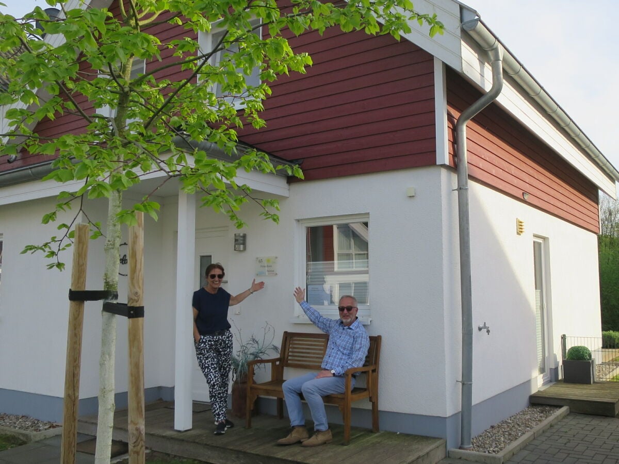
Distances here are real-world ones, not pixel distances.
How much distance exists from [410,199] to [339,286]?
129 centimetres

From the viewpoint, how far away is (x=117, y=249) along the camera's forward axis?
12.8 feet

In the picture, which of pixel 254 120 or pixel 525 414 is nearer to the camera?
pixel 254 120

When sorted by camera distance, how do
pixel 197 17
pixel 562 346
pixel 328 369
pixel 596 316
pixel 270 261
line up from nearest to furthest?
1. pixel 197 17
2. pixel 328 369
3. pixel 270 261
4. pixel 562 346
5. pixel 596 316

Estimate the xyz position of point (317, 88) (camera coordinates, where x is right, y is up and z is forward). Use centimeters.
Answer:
(9, 168, 707)

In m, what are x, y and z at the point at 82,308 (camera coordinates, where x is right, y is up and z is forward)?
(-1.48, -0.50, 3.94)

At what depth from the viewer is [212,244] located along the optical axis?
25.2 feet

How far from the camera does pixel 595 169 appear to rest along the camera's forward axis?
1152 centimetres

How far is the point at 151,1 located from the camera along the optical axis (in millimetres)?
4355

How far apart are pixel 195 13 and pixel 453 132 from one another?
3170 millimetres

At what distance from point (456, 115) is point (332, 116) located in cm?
138

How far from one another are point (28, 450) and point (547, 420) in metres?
5.70

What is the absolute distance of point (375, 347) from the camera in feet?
19.9

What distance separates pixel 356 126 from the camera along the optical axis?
6.66 meters

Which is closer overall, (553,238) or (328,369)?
(328,369)

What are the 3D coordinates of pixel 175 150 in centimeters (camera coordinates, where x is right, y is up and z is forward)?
(-88, 54, 397)

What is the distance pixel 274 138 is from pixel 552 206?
494 cm

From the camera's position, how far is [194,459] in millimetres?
5594

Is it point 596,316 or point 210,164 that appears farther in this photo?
point 596,316

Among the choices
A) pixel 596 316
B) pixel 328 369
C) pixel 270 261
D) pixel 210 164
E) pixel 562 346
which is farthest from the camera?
pixel 596 316

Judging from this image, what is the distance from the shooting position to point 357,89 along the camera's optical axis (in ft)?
22.1

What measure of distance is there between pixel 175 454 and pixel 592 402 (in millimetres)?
5176

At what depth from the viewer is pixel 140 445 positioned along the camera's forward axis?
345 cm
